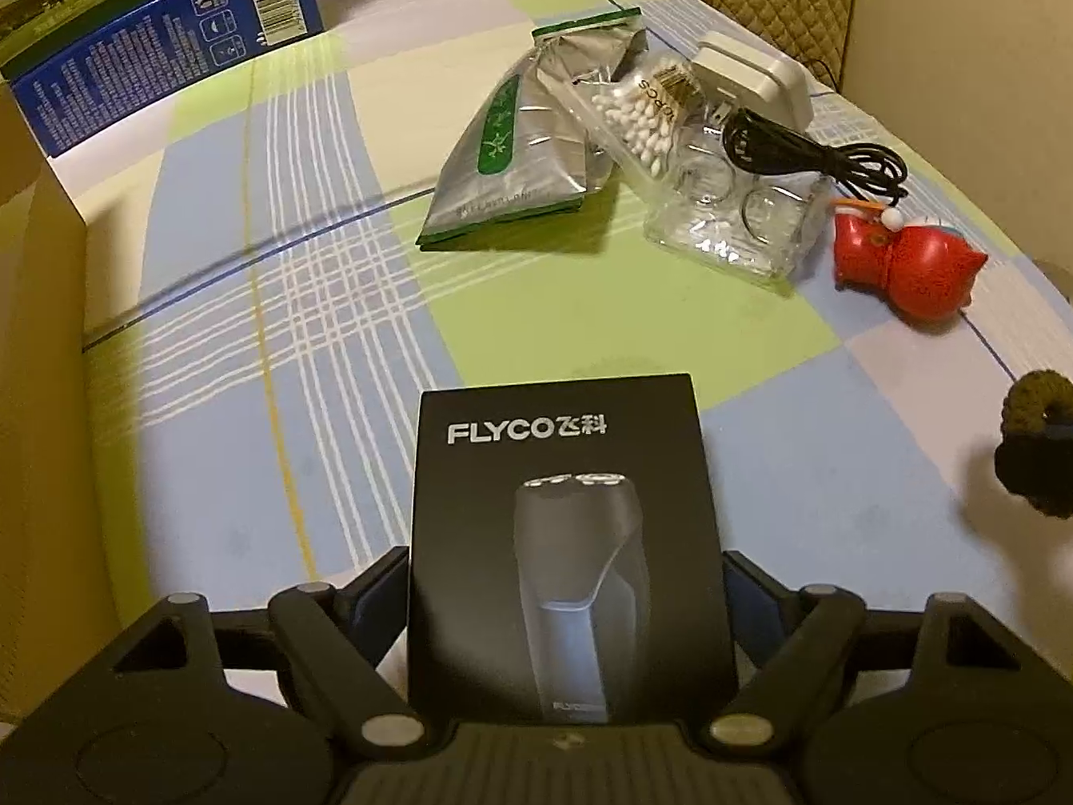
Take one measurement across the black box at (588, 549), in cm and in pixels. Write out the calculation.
True size ≈ 7.6 cm
Edge pixels: (411, 549), (719, 549)
Apparent size = 719 - 411 = 308 px
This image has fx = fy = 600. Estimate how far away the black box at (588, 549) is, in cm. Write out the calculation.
Depth = focal length * true size / apparent size = 600 * 7.6 / 308 = 14.8 cm
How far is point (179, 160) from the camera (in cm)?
31.8
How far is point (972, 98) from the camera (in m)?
0.604
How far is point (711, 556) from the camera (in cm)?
13.9
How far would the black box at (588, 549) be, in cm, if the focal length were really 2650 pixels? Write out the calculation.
Depth = focal length * true size / apparent size = 2650 * 7.6 / 308 = 65.4 cm
